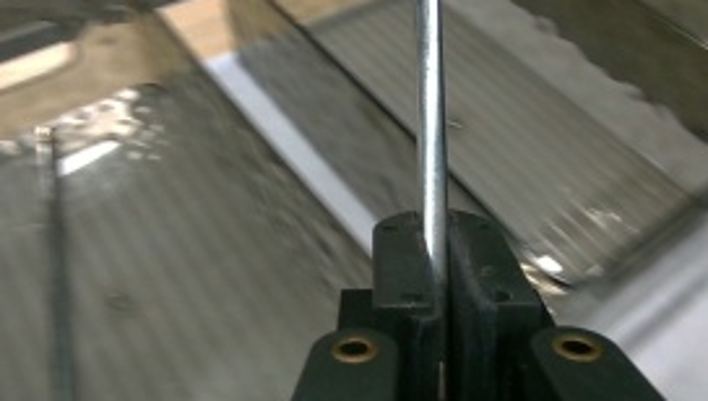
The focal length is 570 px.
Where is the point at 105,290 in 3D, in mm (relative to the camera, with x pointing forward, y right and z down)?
(259, -111, 41)

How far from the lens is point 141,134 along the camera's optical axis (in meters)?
0.318

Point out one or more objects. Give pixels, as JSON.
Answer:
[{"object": "thin metal chopstick", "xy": [428, 74]}]

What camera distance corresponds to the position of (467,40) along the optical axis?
1.219 feet

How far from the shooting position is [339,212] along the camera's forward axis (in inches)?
11.35

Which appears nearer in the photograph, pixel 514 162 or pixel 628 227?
pixel 628 227

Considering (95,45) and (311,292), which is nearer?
(311,292)

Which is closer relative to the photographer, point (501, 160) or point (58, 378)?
point (58, 378)

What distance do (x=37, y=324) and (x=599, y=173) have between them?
0.284 m

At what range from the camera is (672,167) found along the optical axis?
0.972 feet

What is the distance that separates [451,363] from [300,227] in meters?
0.146

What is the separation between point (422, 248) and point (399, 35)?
1.007 ft

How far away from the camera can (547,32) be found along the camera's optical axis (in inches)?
12.99

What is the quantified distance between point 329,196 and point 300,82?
0.059 metres

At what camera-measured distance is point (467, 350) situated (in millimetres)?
79

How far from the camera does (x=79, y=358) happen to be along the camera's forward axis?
239 mm

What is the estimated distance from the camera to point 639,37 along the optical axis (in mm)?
280

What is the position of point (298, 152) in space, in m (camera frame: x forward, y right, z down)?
(0.313, -0.030, -0.026)
